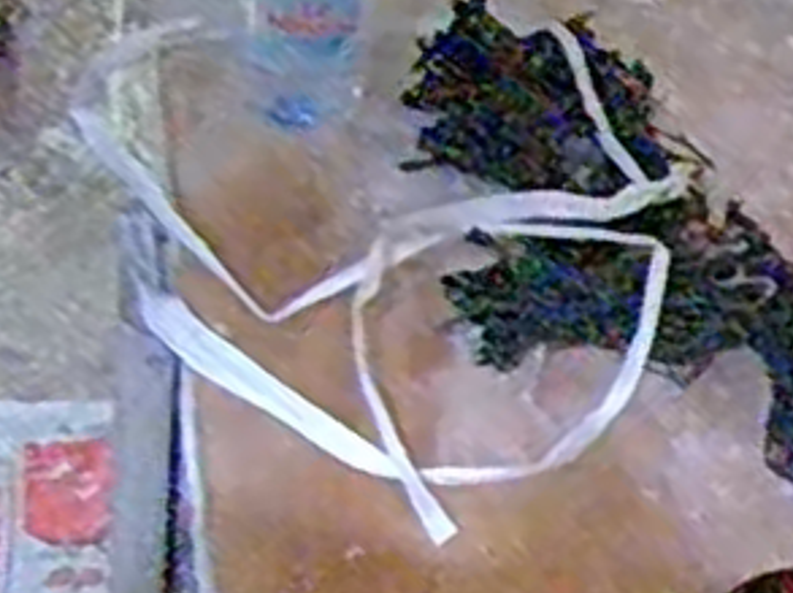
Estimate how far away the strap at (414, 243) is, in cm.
65.5
